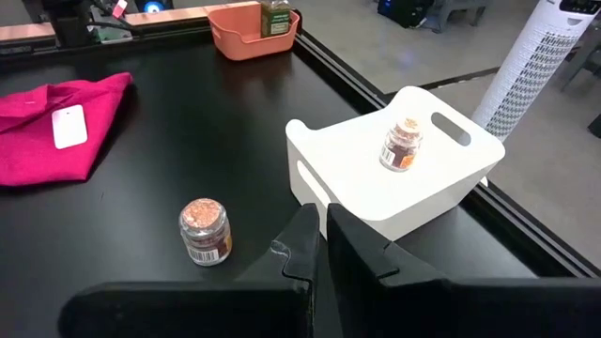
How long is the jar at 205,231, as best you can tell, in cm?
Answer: Approx. 6.1 cm
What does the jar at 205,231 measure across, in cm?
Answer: Approx. 3.9 cm
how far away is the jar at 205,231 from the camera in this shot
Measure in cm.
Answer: Approx. 24.7 cm
